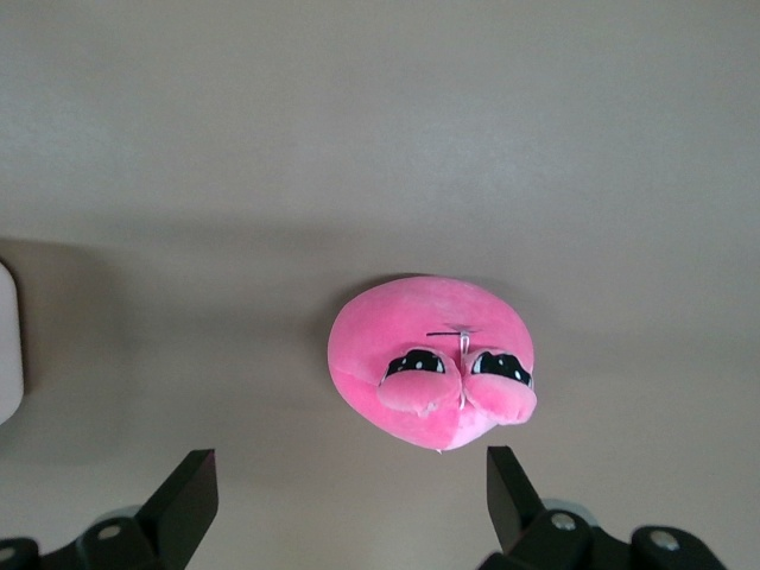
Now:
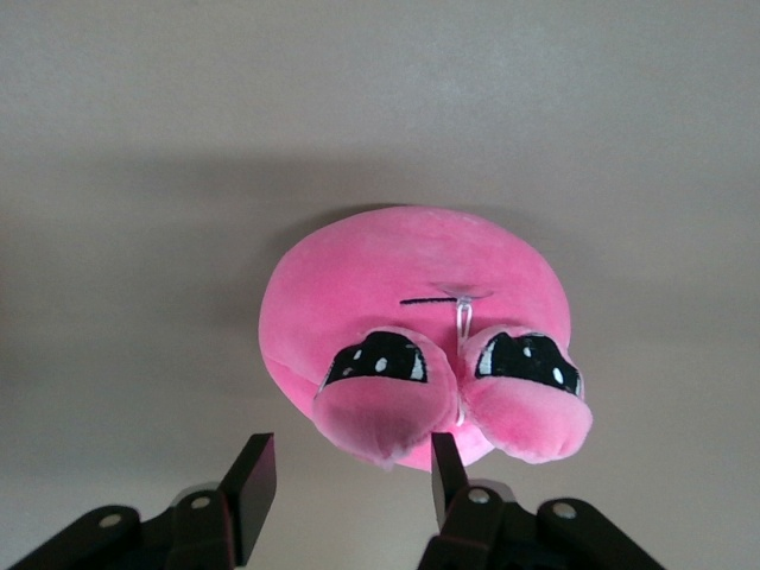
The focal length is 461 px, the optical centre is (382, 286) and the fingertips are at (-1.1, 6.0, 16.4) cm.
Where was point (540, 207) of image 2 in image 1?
[516, 278]
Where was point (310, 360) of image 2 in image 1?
[369, 369]
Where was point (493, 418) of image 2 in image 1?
[480, 395]
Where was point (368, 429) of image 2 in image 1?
[414, 395]
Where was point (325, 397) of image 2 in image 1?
[388, 381]
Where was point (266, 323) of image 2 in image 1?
[336, 348]
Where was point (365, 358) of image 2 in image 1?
[409, 362]
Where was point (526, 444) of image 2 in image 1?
[499, 411]
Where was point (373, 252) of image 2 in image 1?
[409, 304]
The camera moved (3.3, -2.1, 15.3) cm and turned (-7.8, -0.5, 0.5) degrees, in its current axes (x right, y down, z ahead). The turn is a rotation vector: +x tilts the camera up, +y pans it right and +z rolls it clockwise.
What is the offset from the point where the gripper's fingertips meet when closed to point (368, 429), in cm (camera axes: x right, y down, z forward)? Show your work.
In image 1: (414, 395)
Lens distortion: small
Without the rotation = (414, 395) rotated by (7.8, 0.5, -0.5) degrees = (418, 330)
Disparity in y = 330 − 429 = -99 px
Pixels from centre = 330 − 286 = 44 px
Depth = (focal length × move down − pixels from centre × move ahead) / disparity = (461 × (-2.1) − 44 × 15.3) / (-99) = (-968.1 − 673.2) / (-99) = -1641.3 / (-99) = 16.6 cm
Right of the camera = (x − centre x) × depth / focal length = (368 − 382) × 16.6 / 461 = -0.5 cm
Down from the camera = (y − centre y) × depth / focal length = (429 − 286) × 16.6 / 461 = 5.1 cm
From the fingertips = (right, down, depth) − fingertips = (-0.5, 5.1, 16.6) − (-1.1, 6.0, 16.4) = (0.6, -0.9, 0.2) cm
Between the fingers? yes
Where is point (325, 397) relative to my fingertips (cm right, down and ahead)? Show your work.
In image 1: (388, 381)
Lens distortion: small
Without the rotation = (388, 381) rotated by (7.8, 0.5, -0.5) degrees = (392, 317)
Disparity in y = 317 − 397 = -80 px
Pixels from centre = 317 − 286 = 31 px
Depth = (focal length × move down − pixels from centre × move ahead) / disparity = (461 × (-2.1) − 31 × 15.3) / (-80) = (-968.1 − 474.3) / (-80) = -1442.4 / (-80) = 18.0 cm
Right of the camera = (x − centre x) × depth / focal length = (325 − 382) × 18.0 / 461 = -2.2 cm
Down from the camera = (y − centre y) × depth / focal length = (397 − 286) × 18.0 / 461 = 4.3 cm
From the fingertips = (right, down, depth) − fingertips = (-2.2, 4.3, 18.0) − (-1.1, 6.0, 16.4) = (-1.1, -1.7, 1.6) cm
Between the fingers? no
